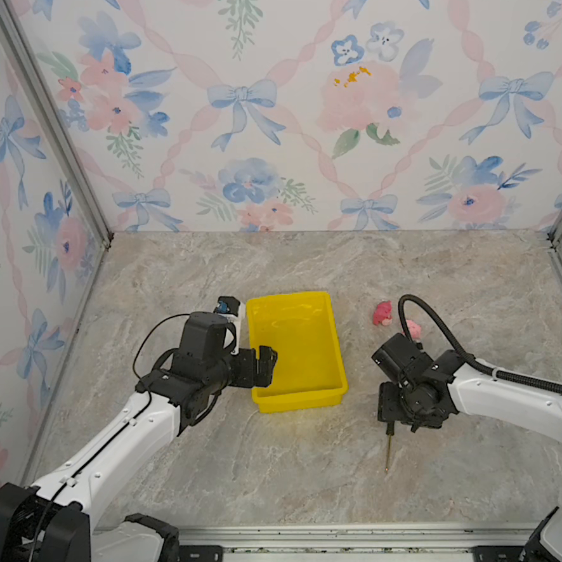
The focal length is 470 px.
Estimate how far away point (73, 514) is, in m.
0.424
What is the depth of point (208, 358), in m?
0.674
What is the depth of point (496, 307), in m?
1.089
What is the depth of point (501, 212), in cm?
121.1
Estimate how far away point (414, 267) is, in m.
1.165
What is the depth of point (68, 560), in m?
0.410
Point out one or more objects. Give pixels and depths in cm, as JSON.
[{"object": "dark pink small toy", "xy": [383, 314], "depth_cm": 103.0}]
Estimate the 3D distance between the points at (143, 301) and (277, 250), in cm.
34.5
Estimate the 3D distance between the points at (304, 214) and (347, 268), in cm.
18.2
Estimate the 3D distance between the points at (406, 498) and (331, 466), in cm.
14.0
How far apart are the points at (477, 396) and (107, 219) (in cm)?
100.9
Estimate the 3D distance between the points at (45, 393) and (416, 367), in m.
0.775
